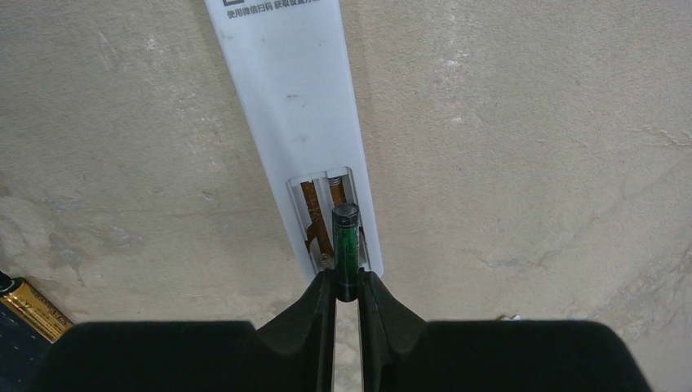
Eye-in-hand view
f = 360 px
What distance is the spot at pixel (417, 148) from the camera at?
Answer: The camera is 150 millimeters from the spot at pixel (417, 148).
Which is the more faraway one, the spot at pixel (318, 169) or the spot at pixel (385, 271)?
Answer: My answer is the spot at pixel (385, 271).
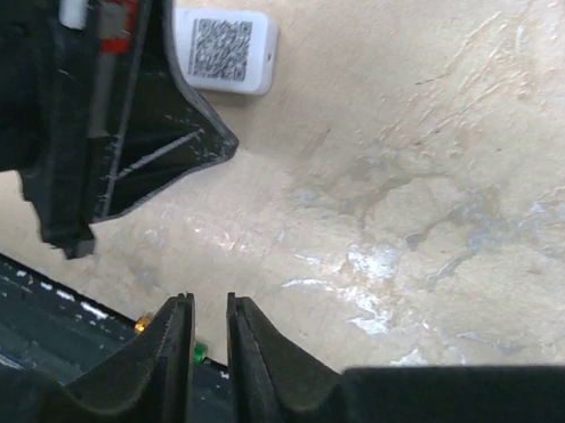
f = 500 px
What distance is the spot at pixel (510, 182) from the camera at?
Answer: The camera is 223 millimeters from the spot at pixel (510, 182).
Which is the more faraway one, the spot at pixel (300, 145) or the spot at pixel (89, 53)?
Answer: My answer is the spot at pixel (300, 145).
